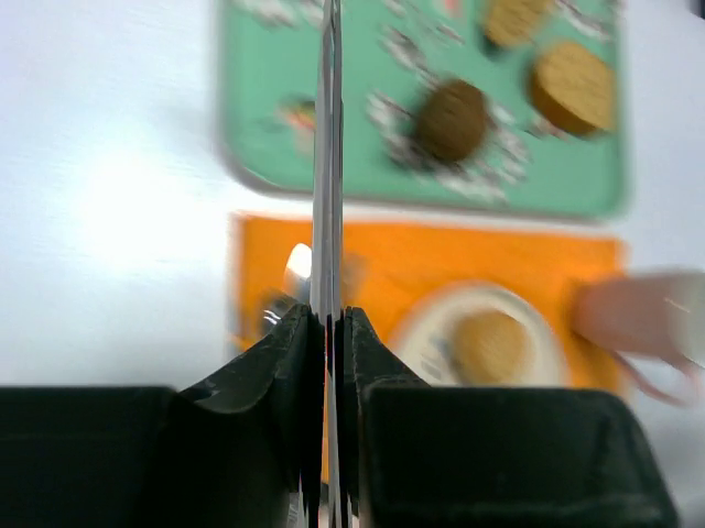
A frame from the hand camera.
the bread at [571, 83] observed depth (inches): 17.2
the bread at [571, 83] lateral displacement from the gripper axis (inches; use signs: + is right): 9.2
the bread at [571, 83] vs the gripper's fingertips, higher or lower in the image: higher
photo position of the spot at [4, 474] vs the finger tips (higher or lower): lower
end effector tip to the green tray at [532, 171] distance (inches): 14.5
